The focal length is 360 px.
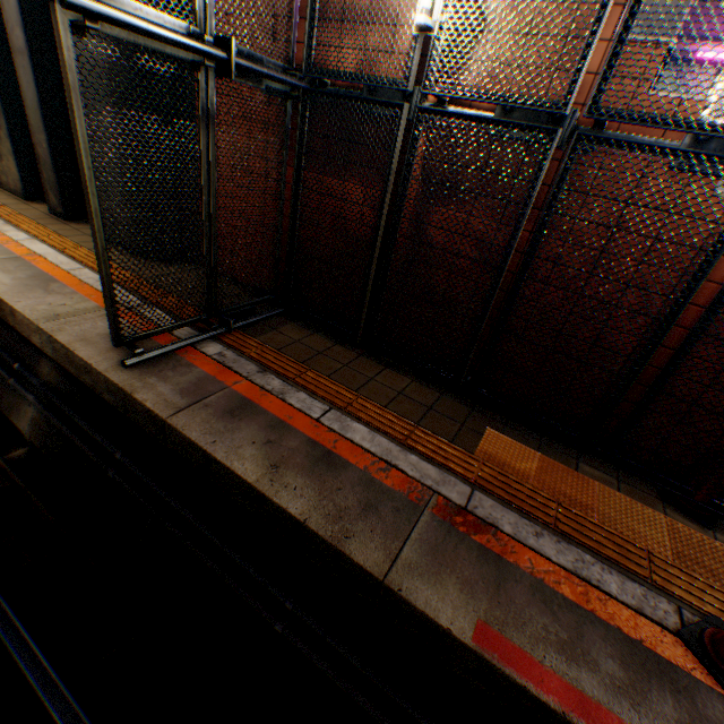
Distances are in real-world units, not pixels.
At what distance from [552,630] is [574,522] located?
90cm

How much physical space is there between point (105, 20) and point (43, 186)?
22.1 ft

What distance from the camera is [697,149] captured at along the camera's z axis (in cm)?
239

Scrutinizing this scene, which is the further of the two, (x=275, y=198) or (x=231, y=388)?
(x=275, y=198)

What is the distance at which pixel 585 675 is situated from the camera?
188cm

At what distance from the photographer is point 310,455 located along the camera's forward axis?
2814 millimetres

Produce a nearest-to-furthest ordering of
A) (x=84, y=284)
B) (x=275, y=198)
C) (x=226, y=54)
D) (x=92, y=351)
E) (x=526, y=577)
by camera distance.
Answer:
(x=526, y=577) < (x=226, y=54) < (x=92, y=351) < (x=275, y=198) < (x=84, y=284)

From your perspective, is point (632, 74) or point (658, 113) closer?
point (632, 74)

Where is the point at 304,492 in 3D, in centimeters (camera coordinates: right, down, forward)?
(-40, 91, 251)

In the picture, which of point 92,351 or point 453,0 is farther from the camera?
point 92,351

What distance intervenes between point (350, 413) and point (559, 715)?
2.25 meters

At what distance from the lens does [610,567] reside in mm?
2451

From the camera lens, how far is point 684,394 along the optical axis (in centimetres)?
303

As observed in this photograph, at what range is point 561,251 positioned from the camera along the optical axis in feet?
10.3

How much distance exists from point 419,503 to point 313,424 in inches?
42.6

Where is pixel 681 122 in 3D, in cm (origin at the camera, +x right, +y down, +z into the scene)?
(205, -154, 233)

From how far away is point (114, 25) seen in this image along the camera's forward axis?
2.25 m

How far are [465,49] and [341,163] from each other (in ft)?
4.88

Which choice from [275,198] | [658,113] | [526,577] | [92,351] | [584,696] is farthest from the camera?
[275,198]

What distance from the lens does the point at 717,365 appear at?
8.69 feet

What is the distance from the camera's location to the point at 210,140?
10.7 feet

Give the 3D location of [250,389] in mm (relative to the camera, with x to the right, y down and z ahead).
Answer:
(-1035, 257, 3361)

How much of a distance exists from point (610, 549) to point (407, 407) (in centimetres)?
186
